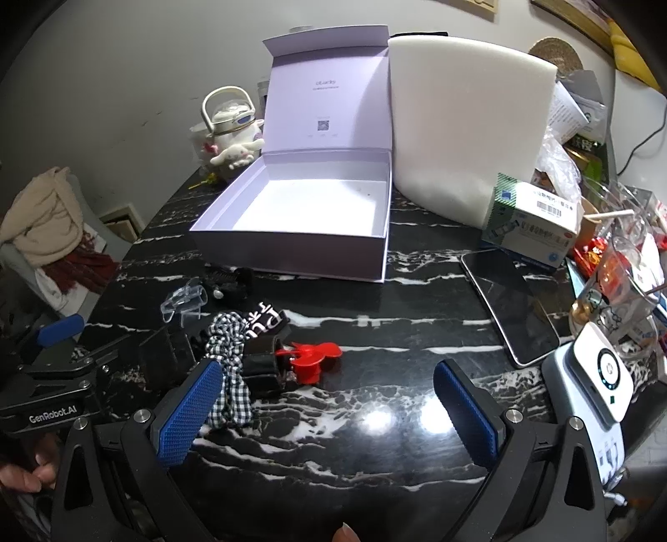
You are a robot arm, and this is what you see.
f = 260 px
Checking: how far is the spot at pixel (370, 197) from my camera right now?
Roughly 367 millimetres.

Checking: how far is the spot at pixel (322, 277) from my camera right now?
Roughly 275 millimetres.

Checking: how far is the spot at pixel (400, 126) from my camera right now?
Roughly 316 millimetres.

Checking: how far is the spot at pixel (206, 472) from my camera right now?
Roughly 150 millimetres.

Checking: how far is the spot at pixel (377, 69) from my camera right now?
Roughly 317 millimetres.

